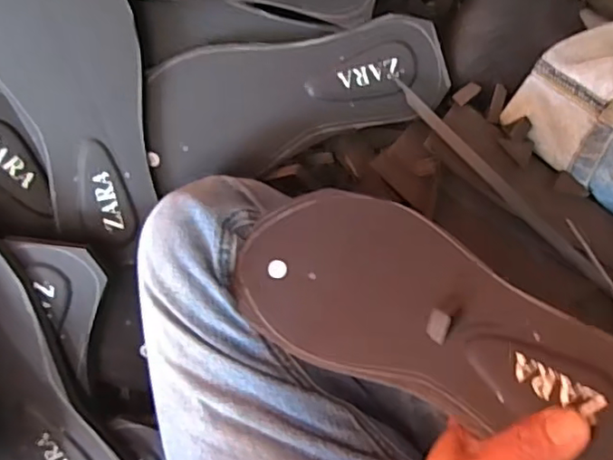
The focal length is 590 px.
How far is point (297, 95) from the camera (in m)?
0.429
